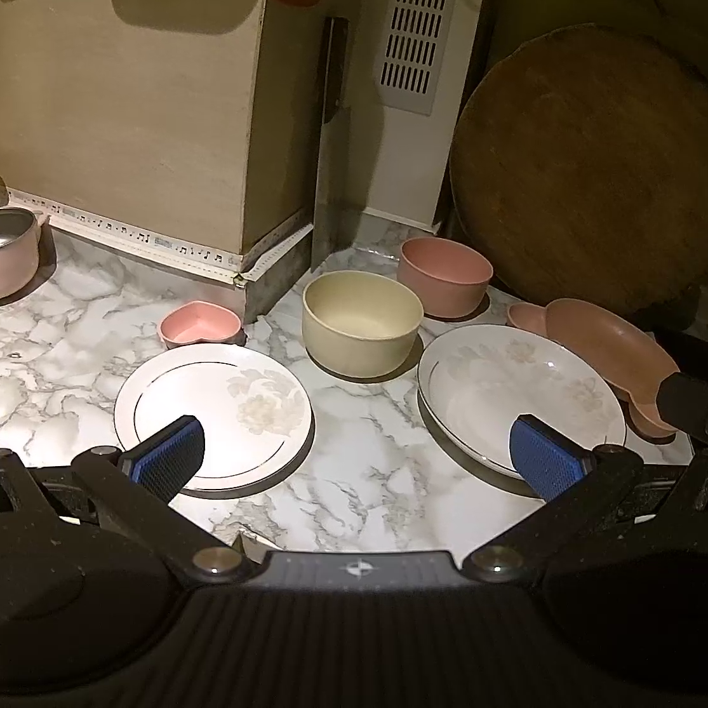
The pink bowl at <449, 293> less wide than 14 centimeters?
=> yes
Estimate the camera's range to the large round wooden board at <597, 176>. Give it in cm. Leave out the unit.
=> 50.1
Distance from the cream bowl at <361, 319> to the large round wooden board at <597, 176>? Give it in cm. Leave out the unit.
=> 32.7
